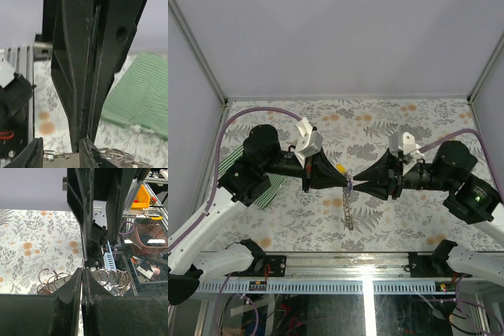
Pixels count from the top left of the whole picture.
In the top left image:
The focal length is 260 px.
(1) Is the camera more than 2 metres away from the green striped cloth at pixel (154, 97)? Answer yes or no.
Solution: no
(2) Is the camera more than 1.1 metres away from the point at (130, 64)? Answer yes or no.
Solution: no
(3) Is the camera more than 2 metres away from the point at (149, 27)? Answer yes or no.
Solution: no
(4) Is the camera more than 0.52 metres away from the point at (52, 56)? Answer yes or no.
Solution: no
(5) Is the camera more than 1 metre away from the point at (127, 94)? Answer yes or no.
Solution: no
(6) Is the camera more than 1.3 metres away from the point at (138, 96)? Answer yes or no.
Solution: no
